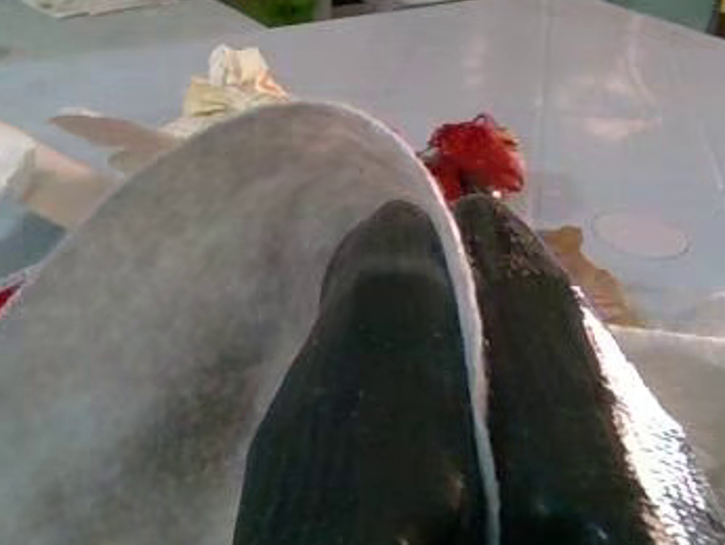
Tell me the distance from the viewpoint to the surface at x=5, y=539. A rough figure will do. 15cm
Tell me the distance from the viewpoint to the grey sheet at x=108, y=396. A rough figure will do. 15cm
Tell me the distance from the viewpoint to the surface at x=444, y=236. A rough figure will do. 8cm
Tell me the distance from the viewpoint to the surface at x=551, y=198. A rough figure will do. 48cm
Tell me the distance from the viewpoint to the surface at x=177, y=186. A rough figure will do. 13cm
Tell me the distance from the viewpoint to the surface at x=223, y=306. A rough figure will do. 14cm
